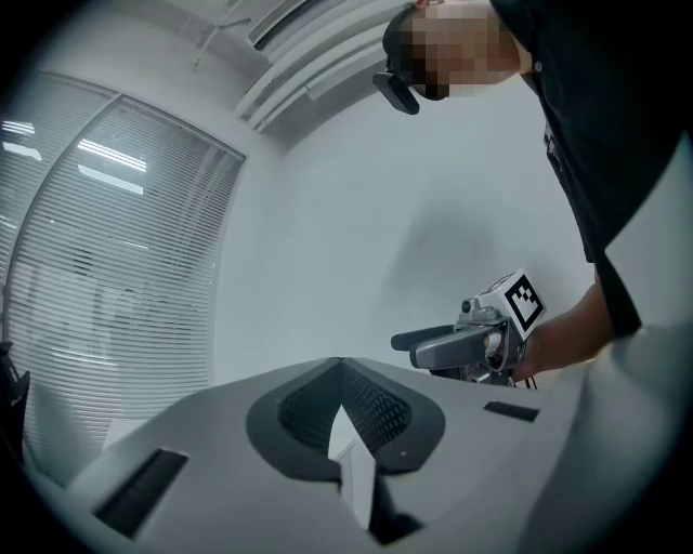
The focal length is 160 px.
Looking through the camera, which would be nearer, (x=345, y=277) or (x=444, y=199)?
(x=444, y=199)

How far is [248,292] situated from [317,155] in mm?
1018

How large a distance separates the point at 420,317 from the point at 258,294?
35.74 inches

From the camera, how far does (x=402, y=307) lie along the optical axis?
53.2 centimetres

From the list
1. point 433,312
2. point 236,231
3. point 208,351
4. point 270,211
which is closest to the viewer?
point 433,312

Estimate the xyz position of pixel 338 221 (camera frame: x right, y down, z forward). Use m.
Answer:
(-0.033, -0.268, 0.751)

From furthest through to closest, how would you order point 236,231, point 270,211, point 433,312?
point 270,211
point 236,231
point 433,312

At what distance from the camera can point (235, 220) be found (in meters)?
0.864

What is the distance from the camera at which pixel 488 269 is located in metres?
0.401

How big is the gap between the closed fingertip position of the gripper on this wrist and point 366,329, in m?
0.503

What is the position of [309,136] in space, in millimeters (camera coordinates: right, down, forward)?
(-303, -1183, 1104)

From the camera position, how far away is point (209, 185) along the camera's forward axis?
72.9 cm

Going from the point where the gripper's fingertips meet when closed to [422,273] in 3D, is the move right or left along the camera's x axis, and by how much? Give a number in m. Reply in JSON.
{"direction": "right", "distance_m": 0.250}

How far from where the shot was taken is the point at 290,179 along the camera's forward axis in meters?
1.088

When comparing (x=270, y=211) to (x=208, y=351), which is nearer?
(x=208, y=351)

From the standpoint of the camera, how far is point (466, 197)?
1.504ft

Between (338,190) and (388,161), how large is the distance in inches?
11.23

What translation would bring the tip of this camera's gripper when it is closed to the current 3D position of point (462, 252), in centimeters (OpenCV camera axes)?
(36.6, -13.2, 34.2)

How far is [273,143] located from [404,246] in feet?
4.895

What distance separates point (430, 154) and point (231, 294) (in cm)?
120.0

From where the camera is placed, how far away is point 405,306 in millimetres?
527

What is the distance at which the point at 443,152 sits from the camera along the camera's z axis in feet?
1.691

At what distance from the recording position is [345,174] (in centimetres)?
78.2

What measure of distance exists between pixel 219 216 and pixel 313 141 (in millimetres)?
902

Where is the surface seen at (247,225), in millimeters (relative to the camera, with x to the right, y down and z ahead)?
(-627, -333, 931)

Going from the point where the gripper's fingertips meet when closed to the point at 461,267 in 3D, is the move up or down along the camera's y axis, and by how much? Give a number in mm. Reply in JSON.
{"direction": "up", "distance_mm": 84}

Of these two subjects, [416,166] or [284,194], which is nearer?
[416,166]
